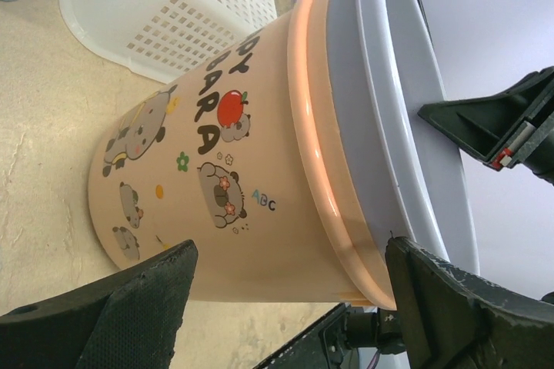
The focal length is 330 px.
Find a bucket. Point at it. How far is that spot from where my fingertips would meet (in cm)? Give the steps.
Where the fingertips would meet: pixel (296, 243), depth ≈ 14.8 cm
Bucket: pixel (231, 168), depth ≈ 17.1 cm
Ahead = object depth - fingertip depth = 17.1 - 14.8 = 2.3 cm
Right of the fingertips ≈ -3.5 cm
Down from the fingertips ≈ -3.5 cm
Total distance = sqrt(ahead^2 + right^2 + down^2) = sqrt(2.3^2 + (-3.5)^2 + (-3.5)^2) = 5.5 cm
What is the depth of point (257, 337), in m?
0.433
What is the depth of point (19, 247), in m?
0.233
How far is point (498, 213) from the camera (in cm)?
78.0
